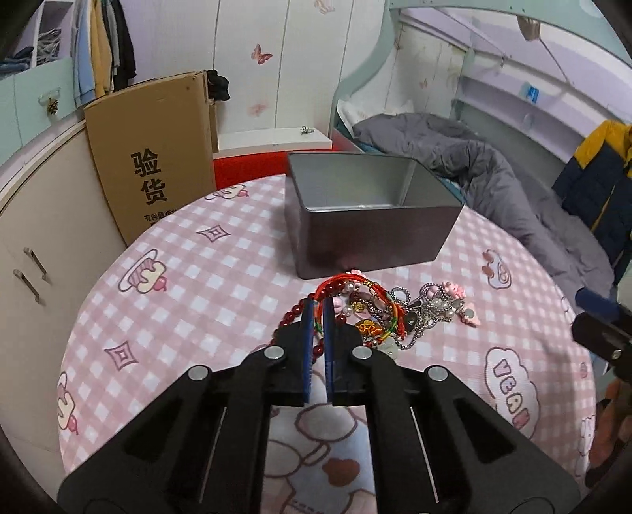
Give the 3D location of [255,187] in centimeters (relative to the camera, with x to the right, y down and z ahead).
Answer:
(-7.7, -7.1, 29.0)

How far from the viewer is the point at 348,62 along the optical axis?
1245 mm

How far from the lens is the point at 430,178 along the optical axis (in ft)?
0.742

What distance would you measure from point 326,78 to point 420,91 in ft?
2.564

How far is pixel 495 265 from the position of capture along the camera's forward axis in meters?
0.235

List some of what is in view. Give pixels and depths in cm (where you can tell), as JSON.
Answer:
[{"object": "dark red bead bracelet", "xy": [292, 316]}, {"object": "grey metal tin", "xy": [367, 213], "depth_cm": 16.3}, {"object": "cardboard box", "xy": [154, 158], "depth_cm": 66.2}]

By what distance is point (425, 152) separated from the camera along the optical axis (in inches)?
42.03

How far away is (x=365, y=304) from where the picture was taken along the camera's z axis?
185 millimetres

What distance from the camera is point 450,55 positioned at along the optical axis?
1.305 m

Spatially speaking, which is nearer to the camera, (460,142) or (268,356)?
(268,356)

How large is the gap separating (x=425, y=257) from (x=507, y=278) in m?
0.120

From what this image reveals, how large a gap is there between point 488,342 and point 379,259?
127 mm

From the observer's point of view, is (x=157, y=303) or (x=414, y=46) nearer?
(x=157, y=303)

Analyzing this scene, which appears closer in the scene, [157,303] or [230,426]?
[230,426]

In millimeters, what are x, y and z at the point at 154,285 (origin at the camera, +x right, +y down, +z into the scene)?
(-139, 34, 171)

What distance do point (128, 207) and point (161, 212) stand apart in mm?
150

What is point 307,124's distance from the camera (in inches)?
58.65

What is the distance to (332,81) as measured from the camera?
1.320 metres
